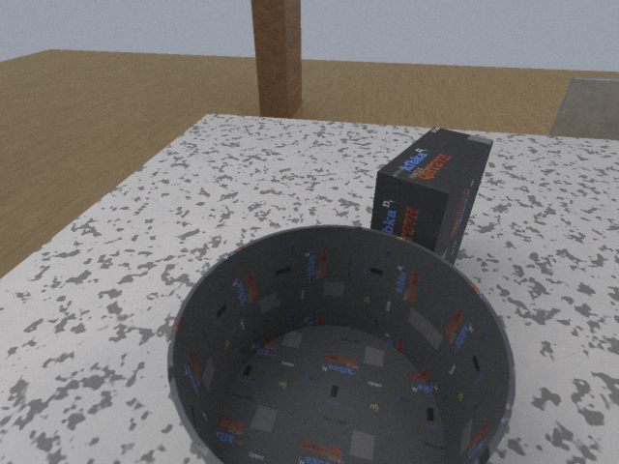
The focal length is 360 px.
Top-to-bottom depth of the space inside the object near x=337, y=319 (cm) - 7.6 centimetres
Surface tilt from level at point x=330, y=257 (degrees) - 86 deg
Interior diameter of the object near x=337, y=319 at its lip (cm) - 12.9 centimetres
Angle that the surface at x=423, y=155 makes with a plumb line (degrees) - 90 deg
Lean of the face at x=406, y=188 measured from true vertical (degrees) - 0 deg
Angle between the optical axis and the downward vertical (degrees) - 53 deg
